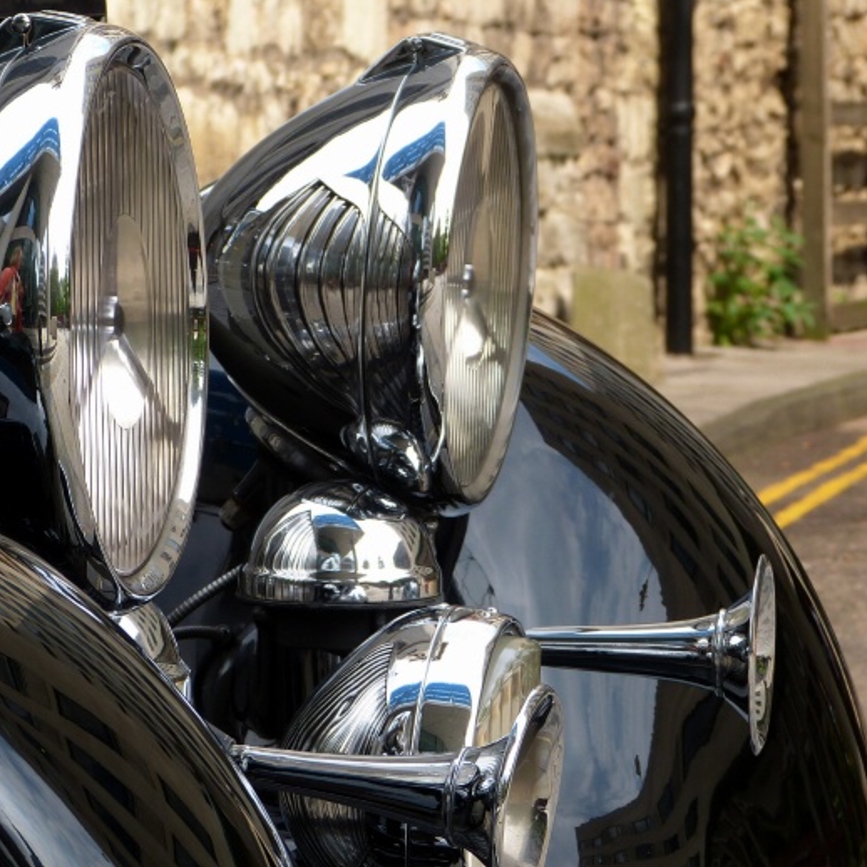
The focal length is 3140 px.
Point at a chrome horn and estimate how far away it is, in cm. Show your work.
Location: (690, 650)
Edges: (526, 633), (774, 656)
Span in pixels = √((774 - 526)² + (656 - 633)²) = 249 px
True span ≈ 14.7 cm
Distance = focal length × true span / span in pixels = 3140 × 14.7 / 249 = 185.4 cm
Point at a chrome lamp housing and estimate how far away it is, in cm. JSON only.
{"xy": [15, 300], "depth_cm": 156.1}
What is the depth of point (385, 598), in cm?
182.2
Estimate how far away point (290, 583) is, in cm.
182.7
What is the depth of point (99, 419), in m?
1.635
